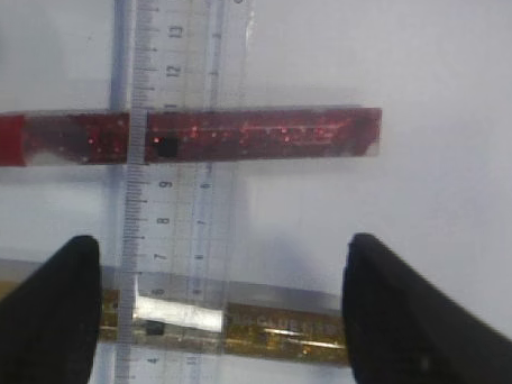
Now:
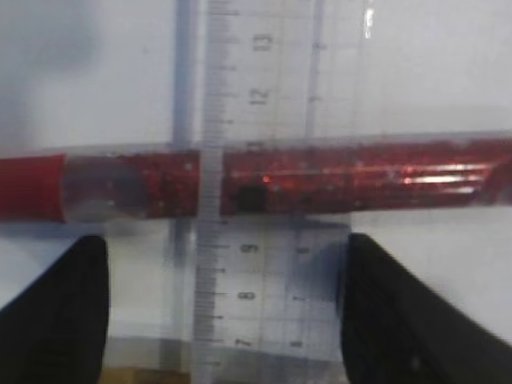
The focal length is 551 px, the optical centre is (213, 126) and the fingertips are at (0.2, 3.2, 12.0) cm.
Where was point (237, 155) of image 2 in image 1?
[157, 115]
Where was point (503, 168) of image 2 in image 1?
[347, 129]
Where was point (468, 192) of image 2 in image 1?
[323, 146]
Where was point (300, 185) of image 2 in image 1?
[203, 138]
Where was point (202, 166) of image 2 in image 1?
[131, 122]
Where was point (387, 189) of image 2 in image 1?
[266, 142]
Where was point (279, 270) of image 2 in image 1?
[187, 201]
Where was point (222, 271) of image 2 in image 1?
[144, 201]
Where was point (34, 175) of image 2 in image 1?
[1, 128]
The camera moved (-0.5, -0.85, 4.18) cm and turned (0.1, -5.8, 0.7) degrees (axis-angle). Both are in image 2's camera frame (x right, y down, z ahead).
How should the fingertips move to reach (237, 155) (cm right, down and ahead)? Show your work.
Same point in image 1: (157, 115)
Lens distortion: small
Without the rotation = (157, 115) rotated by (-0.1, 5.8, -0.7) degrees = (213, 116)
Parallax in y = 116 - 155 = -39 px
Pixels from centre = 116 - 126 = -10 px
Depth = (focal length × move down - pixels from centre × move ahead) / parallax = (551 × (-0.85) - (-10) × 4.18) / (-39) = (-468.35 - (-41.8)) / (-39) = -426.55 / (-39) = 10.9 cm
Right of the camera = (x - centre x) × depth / focal length = (237 - 213) × 10.9 / 551 = 0.5 cm
Down from the camera = (y - centre y) × depth / focal length = (155 - 126) × 10.9 / 551 = 0.6 cm
From the fingertips = (right, down, depth) - fingertips = (0.5, 0.6, 10.9) - (0.2, 3.2, 12.0) = (0.3, -2.6, -1.1) cm
Would the fingertips close on that exact spot? no
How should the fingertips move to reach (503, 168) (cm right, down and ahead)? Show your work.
Same point in image 1: (347, 129)
Lens distortion: small
Without the rotation = (347, 129) rotated by (-0.1, 5.8, -0.7) degrees = (408, 128)
Parallax in x = 408 - 503 = -95 px
Pixels from centre = 408 - 213 = 195 px
Depth = (focal length × move right - pixels from centre × move ahead) / parallax = (551 × (-0.5) - 195 × 4.18) / (-95) = (-275.5 - 815.1) / (-95) = -1090.6 / (-95) = 11.5 cm
Right of the camera = (x - centre x) × depth / focal length = (503 - 213) × 11.5 / 551 = 6.1 cm
Down from the camera = (y - centre y) × depth / focal length = (168 - 126) × 11.5 / 551 = 0.9 cm
From the fingertips = (right, down, depth) - fingertips = (6.1, 0.9, 11.5) - (0.2, 3.2, 12.0) = (5.9, -2.3, -0.5) cm
Would the fingertips close on that exact spot? no
